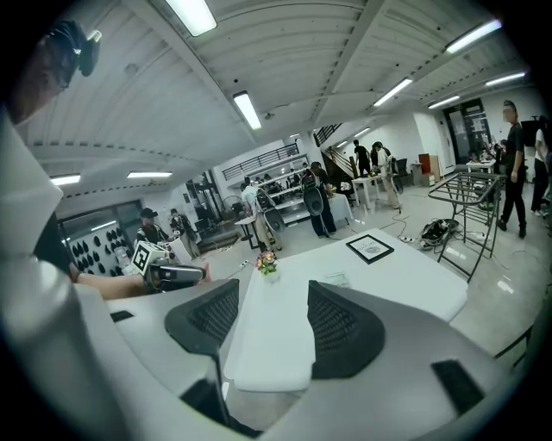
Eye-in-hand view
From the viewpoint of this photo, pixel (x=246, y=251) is 122.7 in away.
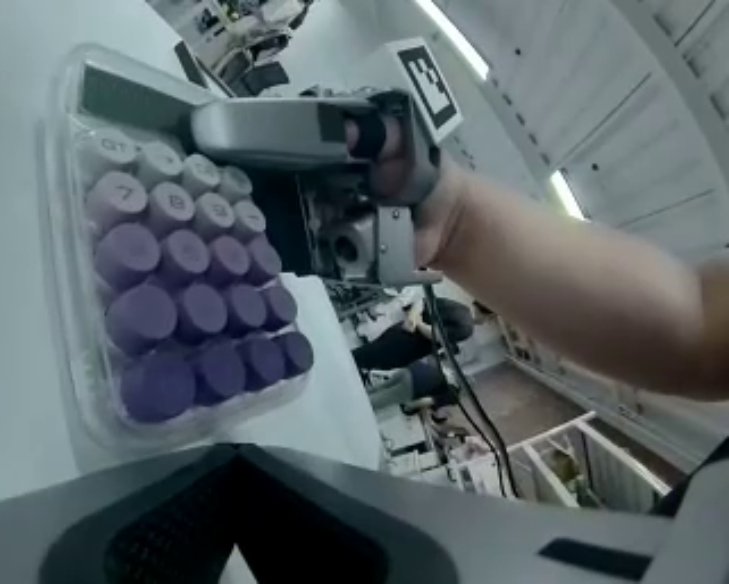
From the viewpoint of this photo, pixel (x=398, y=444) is 119.9 in away.
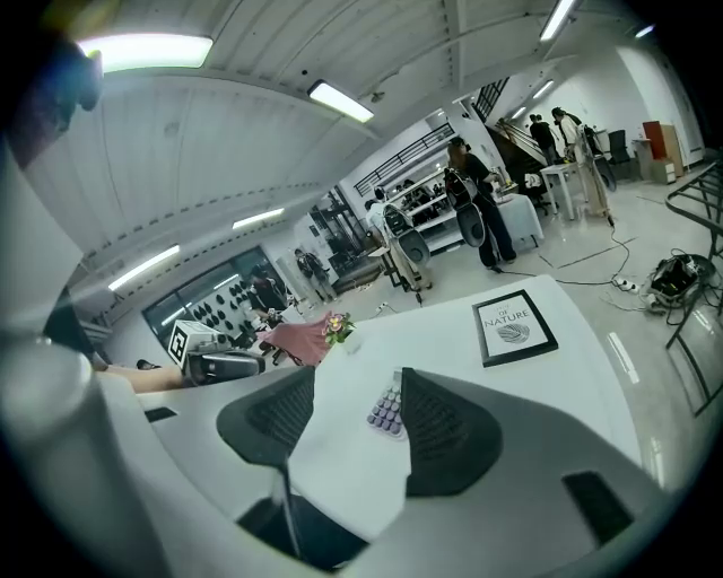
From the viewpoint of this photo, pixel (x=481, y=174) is 56.3 in away.
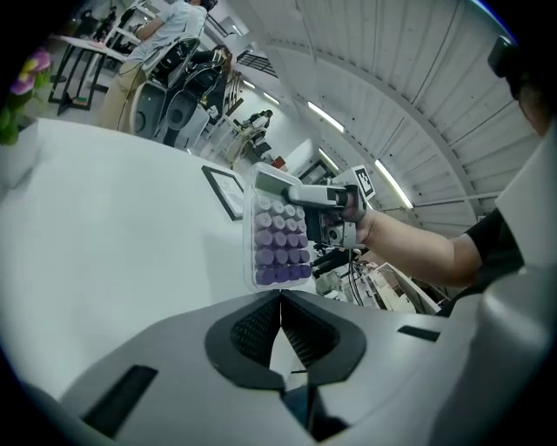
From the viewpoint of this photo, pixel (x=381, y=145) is 85.4 in away.
